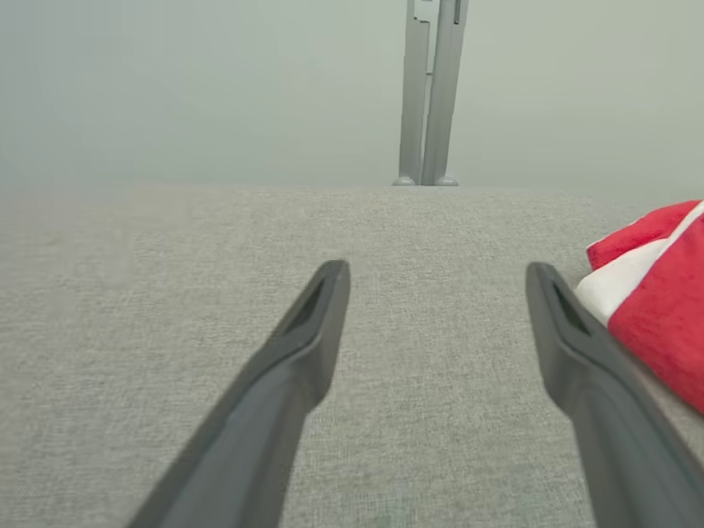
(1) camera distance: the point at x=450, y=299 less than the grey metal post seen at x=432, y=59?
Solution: yes
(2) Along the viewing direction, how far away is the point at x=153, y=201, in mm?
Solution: 359 millimeters
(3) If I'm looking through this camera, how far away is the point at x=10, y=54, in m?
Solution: 0.595 meters
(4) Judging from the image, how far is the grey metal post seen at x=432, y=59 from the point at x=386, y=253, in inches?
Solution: 16.9 inches
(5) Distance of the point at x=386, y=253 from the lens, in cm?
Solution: 29.0 centimeters
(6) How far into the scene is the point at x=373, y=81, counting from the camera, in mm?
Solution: 619 millimeters
